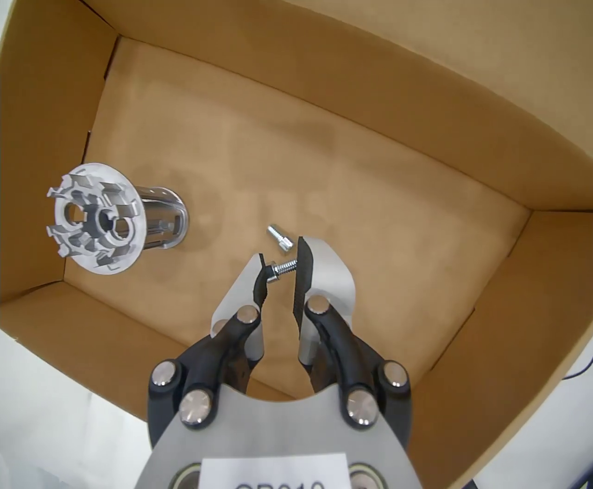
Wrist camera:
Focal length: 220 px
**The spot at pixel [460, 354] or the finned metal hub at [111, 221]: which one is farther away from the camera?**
the spot at pixel [460, 354]

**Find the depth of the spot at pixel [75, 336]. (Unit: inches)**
5.8 in

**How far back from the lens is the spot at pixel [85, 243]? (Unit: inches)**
4.3 in

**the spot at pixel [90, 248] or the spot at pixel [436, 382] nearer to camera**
the spot at pixel [90, 248]

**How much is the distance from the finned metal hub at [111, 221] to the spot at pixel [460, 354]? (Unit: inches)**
8.5 in

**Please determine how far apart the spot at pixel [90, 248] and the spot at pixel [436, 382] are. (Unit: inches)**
8.7 in

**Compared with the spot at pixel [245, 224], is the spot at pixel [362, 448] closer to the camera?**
yes

